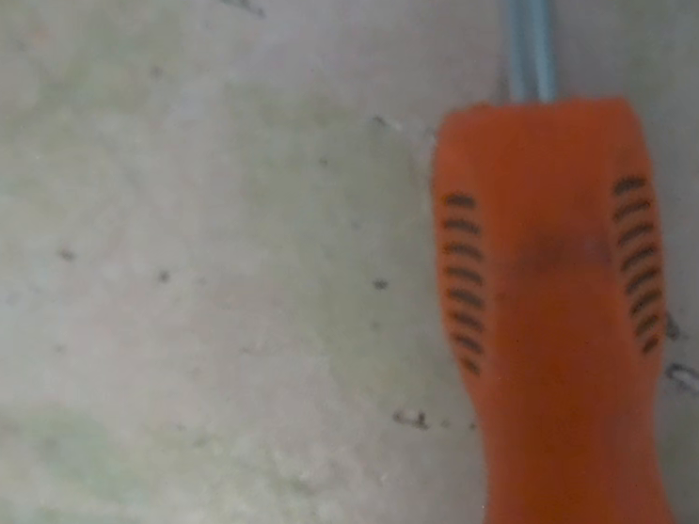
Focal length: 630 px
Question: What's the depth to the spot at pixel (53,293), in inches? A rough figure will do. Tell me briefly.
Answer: Depth: 4 inches.

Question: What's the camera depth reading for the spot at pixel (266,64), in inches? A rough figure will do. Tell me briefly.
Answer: The spot at pixel (266,64) sits about 3 inches away.

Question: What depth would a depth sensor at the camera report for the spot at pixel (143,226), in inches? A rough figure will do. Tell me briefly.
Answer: Its depth is about 3 inches.

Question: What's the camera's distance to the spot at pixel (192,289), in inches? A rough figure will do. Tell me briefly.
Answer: The depth is 3 inches.

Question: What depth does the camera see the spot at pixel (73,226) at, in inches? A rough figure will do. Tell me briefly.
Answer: Depth: 4 inches.

